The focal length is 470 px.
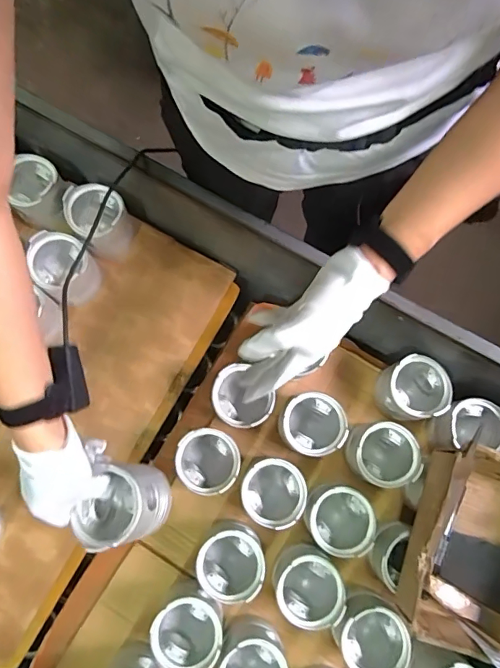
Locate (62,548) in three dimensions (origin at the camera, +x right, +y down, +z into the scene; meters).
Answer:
(-0.260, 0.298, 0.647)

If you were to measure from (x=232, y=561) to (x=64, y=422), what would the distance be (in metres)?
0.33

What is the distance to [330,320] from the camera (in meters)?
0.42

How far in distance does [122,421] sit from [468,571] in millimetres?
495

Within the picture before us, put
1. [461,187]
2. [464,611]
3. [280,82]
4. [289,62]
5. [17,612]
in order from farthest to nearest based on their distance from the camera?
[17,612]
[464,611]
[461,187]
[280,82]
[289,62]

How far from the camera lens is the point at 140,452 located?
695 millimetres

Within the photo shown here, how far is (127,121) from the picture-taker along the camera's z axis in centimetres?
128.4

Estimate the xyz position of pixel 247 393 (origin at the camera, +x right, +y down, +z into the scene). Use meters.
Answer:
(-0.003, 0.062, 0.486)

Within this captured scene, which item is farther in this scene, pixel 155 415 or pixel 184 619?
pixel 155 415

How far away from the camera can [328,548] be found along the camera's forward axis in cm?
58.7

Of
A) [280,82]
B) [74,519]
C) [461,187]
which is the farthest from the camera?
[74,519]

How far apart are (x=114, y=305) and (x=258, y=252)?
0.25 m

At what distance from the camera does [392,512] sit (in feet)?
2.20

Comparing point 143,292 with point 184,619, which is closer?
point 184,619

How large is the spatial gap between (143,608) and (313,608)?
0.23m

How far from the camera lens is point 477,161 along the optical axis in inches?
14.33

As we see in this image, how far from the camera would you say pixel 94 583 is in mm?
651

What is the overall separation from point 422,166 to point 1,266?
354 mm

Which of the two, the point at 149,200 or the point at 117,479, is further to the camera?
the point at 149,200

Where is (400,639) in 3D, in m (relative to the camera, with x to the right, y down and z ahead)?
(0.187, 0.378, 0.578)

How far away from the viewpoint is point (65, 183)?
69.6 cm

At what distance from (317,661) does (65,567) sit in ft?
1.21

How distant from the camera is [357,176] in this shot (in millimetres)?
488
